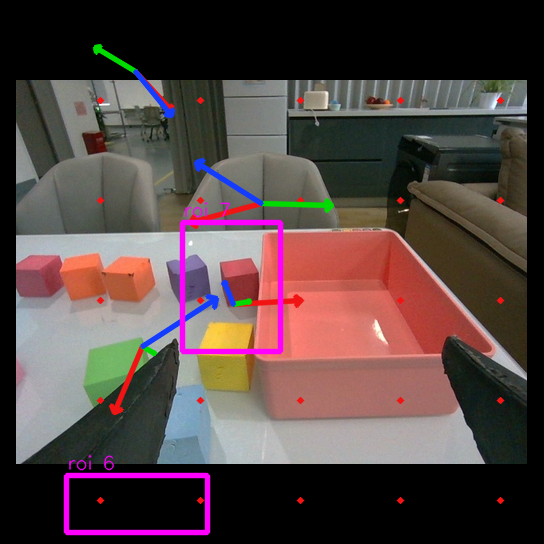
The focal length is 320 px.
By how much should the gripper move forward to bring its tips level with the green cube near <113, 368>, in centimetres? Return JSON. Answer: {"value_cm": 18.2}
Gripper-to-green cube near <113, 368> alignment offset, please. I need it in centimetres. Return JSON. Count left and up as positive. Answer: {"left_cm": 18.9, "up_cm": -20.2}
